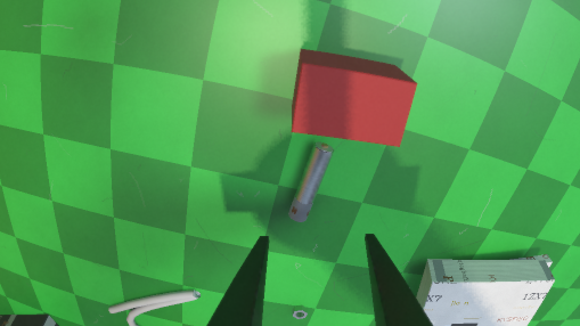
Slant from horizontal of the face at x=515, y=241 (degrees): 0°
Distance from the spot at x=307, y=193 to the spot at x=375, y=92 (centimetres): 6.9 cm
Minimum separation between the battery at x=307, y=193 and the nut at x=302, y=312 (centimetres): 8.2 cm
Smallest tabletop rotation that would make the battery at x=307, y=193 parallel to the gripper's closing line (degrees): 70°
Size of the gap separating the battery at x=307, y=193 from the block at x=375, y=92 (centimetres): 1.6 cm
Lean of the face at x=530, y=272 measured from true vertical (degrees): 0°
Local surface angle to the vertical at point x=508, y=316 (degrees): 81°
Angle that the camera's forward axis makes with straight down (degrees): 28°
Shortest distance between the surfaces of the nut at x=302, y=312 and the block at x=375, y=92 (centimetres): 14.3 cm
